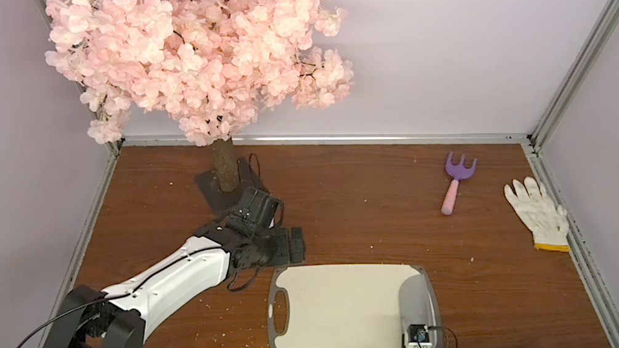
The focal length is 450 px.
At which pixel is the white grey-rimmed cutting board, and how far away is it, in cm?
(341, 314), 91.8 cm
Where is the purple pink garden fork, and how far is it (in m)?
(461, 171), 1.151 m
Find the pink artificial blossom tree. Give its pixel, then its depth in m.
(204, 41), 0.736 m
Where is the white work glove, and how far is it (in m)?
(547, 222), 1.053 m
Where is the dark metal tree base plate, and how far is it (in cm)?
(222, 201), 110.6 cm
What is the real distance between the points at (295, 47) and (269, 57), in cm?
4.6
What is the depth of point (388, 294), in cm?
94.4
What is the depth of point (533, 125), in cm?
125.0
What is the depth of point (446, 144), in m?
1.220
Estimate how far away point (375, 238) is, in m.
1.033
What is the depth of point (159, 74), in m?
0.723
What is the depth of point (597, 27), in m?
0.984
